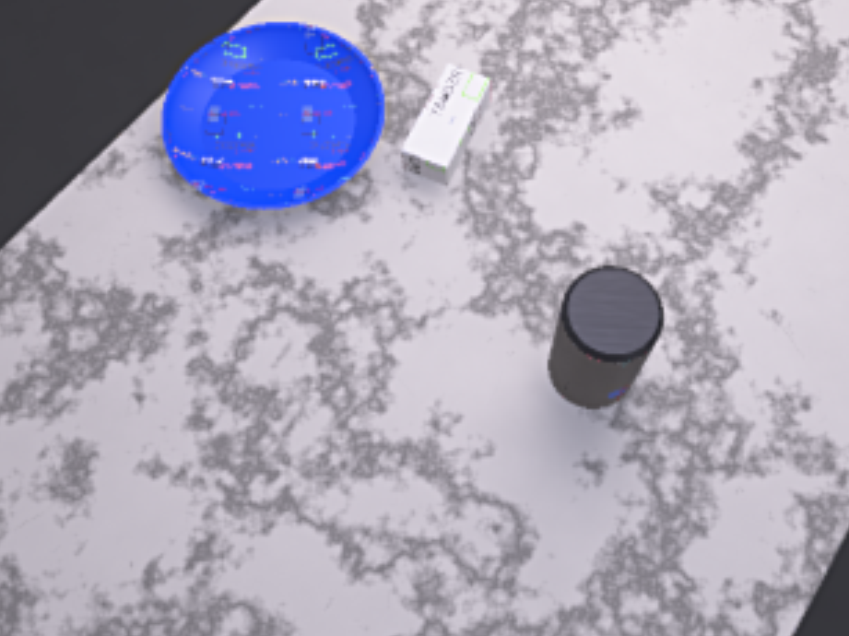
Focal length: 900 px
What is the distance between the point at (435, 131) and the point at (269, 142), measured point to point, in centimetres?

14.0 centimetres

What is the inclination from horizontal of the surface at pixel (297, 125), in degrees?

0°

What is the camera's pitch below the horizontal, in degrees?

69°

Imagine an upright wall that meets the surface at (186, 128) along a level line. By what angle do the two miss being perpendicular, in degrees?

35°

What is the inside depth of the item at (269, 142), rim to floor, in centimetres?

1.8 centimetres

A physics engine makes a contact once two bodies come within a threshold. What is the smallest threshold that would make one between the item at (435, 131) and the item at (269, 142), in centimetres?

2.2 centimetres

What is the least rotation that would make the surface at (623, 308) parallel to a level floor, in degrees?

0°

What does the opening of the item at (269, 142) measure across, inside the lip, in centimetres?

17.2 centimetres

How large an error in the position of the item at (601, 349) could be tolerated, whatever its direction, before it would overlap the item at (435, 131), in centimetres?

15.8 centimetres

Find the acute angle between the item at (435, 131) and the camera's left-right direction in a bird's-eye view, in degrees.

66°

